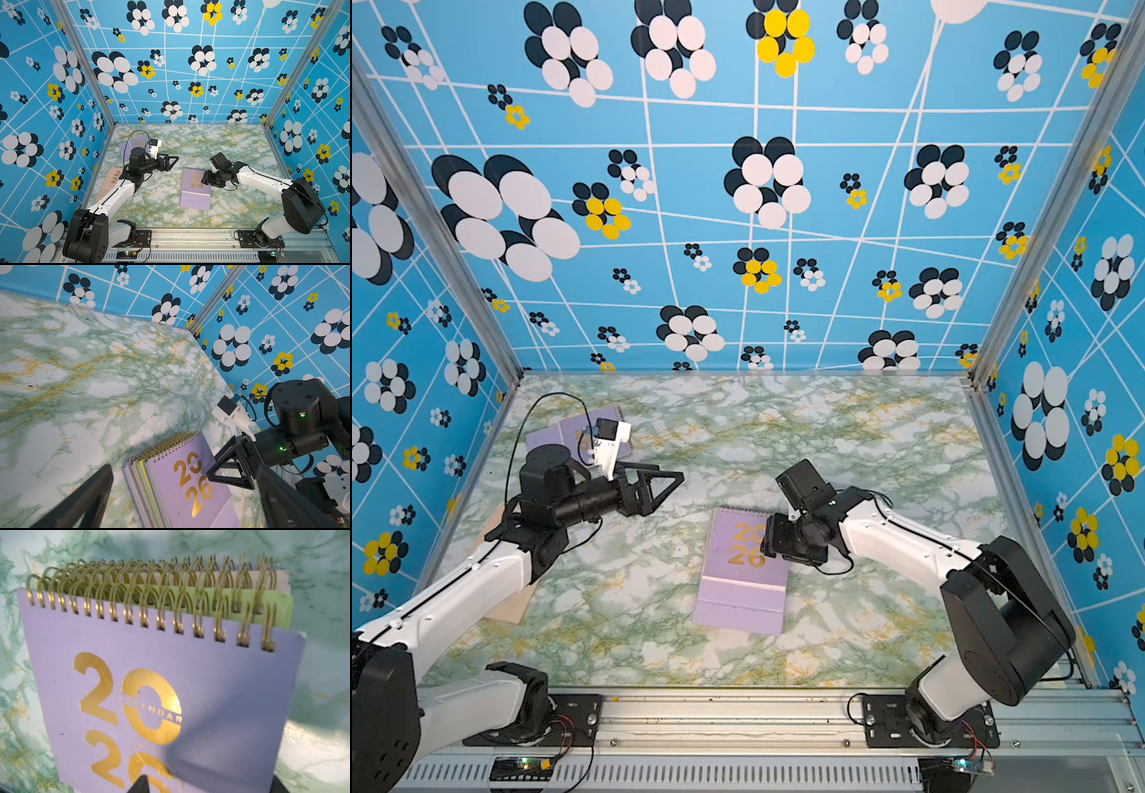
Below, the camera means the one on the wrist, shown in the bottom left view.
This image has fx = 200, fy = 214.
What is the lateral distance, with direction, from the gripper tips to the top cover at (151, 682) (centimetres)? Close to 2.2 centimetres left.
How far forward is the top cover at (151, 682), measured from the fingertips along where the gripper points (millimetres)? 15 millimetres.
